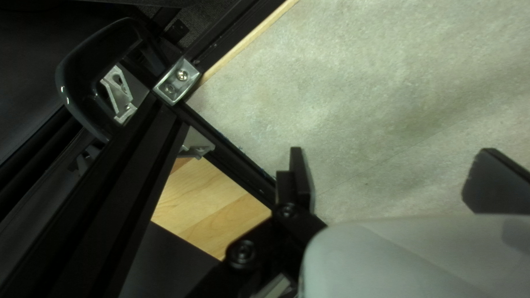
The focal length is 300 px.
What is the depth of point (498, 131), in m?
0.265
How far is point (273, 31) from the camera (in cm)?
21.2
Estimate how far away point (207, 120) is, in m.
0.260
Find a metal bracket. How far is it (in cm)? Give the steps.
Position in the image: (181, 77)
Endpoints: (162, 97), (192, 65)
Size in the image = √((192 - 162)² + (97 - 65)²) = 44 px
True size ≈ 3.4 cm
Distance from the camera = focal length · true size / size in the image = 300 · 3.4 / 44 = 23.2 cm
